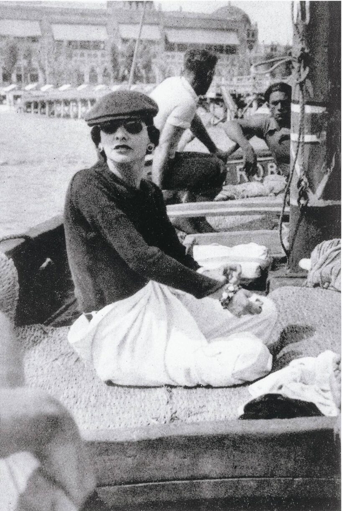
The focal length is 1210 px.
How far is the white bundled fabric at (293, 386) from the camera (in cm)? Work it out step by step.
Opposite edges: (248, 388), (331, 388)
Real size ≈ 28.1 cm
Apparent size = 331 − 248 = 83 px
Depth = focal length × real size / apparent size = 1210 × 28.1 / 83 = 409.7 cm
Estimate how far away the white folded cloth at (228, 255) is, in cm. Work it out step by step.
Opposite edges: (194, 259), (269, 257)
Real size ≈ 29.0 cm
Apparent size = √((269 − 194)² + (259 − 257)²) = 75 px
Depth = focal length × real size / apparent size = 1210 × 29.0 / 75 = 467.9 cm
